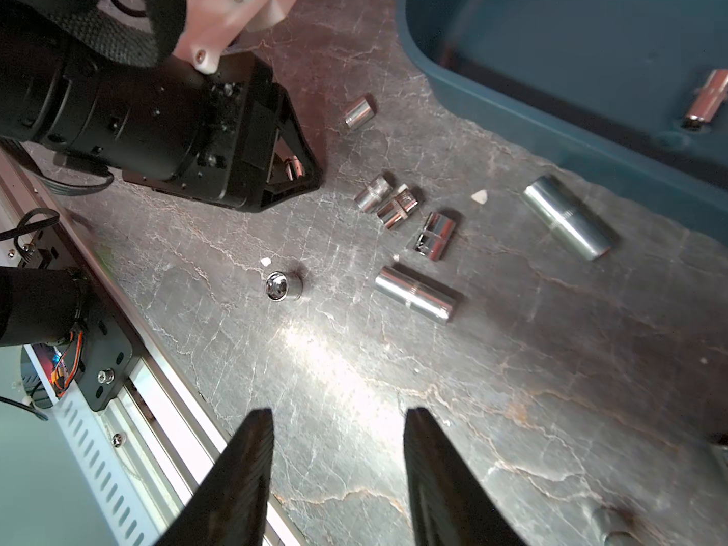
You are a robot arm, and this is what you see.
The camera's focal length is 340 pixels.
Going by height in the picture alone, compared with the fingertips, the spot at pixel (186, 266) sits higher.
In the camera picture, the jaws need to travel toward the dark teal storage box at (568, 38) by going up.
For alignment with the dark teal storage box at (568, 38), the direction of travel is right.
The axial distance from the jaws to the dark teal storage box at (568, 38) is 17.1 cm.
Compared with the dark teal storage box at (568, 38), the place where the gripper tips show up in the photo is lower.
